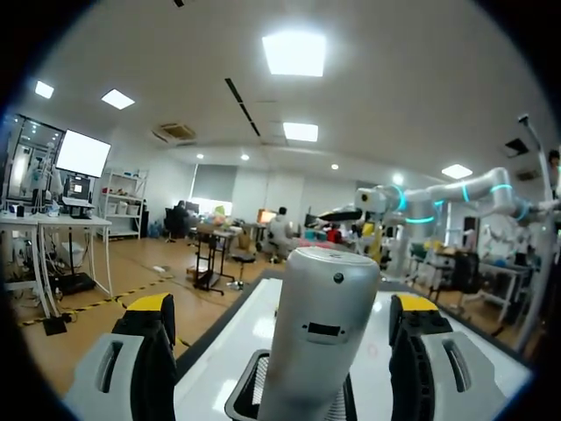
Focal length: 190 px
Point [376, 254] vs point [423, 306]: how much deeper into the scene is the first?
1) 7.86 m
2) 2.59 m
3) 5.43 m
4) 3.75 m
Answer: 4
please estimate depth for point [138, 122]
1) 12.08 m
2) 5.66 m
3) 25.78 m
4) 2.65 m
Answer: 4
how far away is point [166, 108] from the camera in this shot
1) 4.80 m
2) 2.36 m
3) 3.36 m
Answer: 2
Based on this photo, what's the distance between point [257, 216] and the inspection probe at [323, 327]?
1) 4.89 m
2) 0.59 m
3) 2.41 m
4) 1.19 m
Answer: 1
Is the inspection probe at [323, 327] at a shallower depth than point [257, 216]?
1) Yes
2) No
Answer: 1
